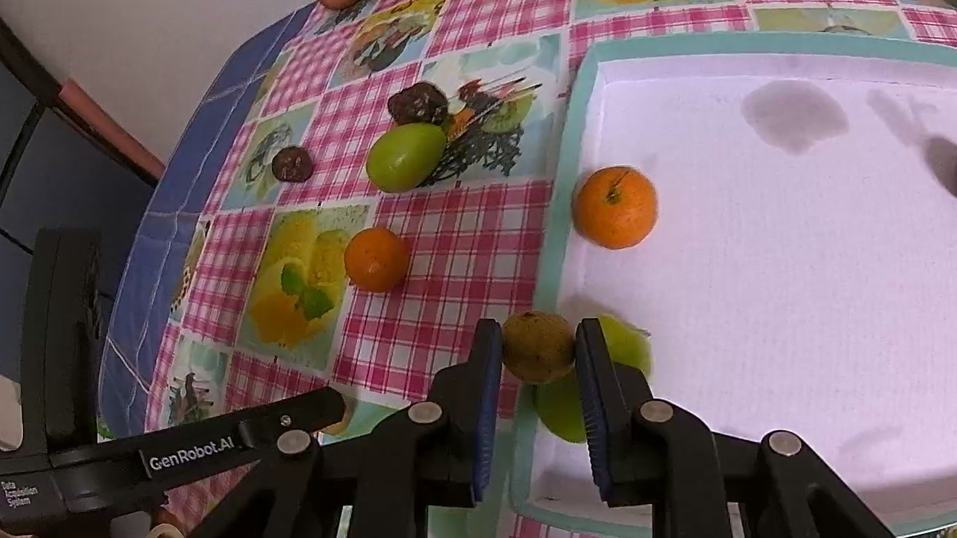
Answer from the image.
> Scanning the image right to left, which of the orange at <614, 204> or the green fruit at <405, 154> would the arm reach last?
The green fruit.
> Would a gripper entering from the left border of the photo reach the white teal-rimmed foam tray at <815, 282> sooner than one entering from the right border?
No.
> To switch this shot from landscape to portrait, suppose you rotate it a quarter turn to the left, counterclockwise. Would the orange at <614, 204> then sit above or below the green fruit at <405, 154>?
Above.
